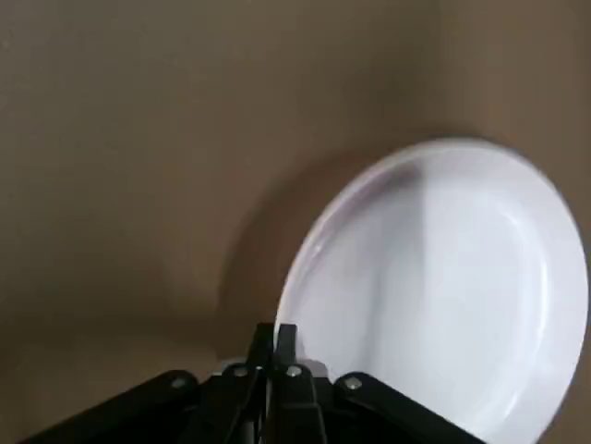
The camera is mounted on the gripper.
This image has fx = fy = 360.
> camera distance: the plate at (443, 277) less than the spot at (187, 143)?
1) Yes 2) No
2
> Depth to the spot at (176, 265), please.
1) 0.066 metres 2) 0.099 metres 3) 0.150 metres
3
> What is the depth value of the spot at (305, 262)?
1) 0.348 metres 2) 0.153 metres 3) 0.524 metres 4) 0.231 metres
2
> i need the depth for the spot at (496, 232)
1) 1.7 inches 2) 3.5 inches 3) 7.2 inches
3
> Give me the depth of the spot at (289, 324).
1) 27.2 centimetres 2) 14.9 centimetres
2
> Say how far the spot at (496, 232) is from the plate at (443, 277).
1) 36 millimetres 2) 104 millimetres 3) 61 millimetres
1
